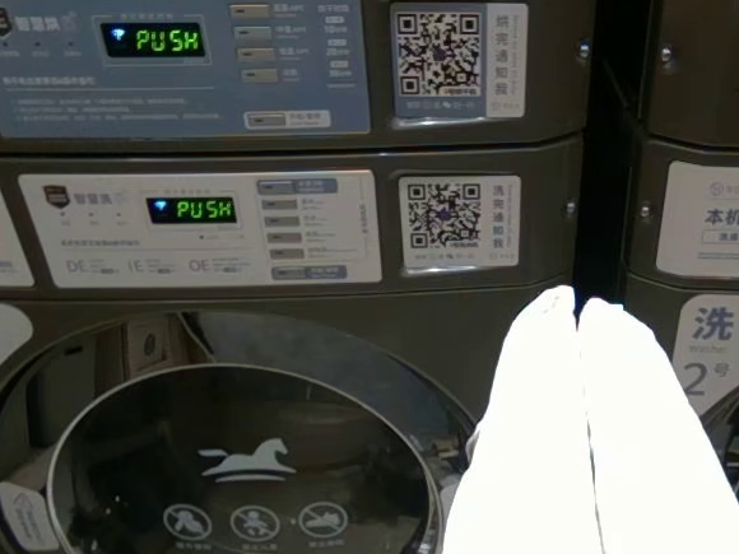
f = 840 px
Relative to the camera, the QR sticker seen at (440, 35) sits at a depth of 24 inches.
